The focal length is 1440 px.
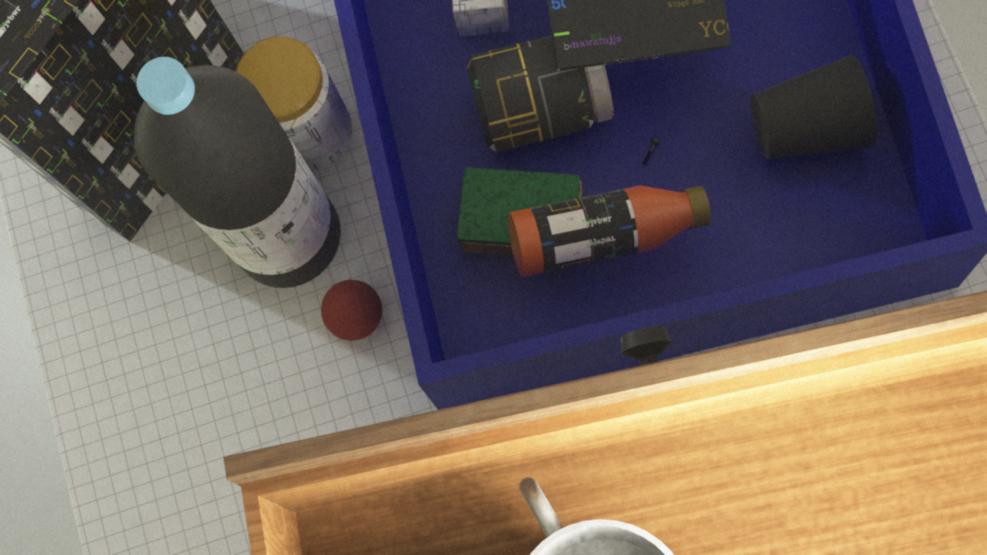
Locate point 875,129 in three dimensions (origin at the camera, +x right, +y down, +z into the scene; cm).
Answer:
(28.1, -10.9, 106.1)

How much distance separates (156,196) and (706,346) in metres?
0.450

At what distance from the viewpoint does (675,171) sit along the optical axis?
112.4 cm

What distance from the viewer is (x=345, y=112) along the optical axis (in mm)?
1132

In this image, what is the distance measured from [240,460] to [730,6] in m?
0.615

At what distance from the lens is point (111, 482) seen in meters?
1.106

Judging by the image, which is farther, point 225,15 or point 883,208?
point 225,15

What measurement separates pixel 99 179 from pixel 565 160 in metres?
0.354

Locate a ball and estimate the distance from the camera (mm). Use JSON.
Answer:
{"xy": [351, 310], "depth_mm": 1076}

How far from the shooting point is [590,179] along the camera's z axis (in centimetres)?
113.0

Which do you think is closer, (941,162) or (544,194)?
(941,162)

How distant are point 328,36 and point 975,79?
119.9cm

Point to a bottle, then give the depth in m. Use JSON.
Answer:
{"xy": [234, 171], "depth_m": 0.905}

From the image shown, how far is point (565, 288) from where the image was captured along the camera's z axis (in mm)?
1108

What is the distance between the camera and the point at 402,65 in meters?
1.171

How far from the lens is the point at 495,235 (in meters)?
1.087

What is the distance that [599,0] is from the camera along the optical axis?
1062 millimetres

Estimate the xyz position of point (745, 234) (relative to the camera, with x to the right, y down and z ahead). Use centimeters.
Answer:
(19.3, -3.3, 110.6)
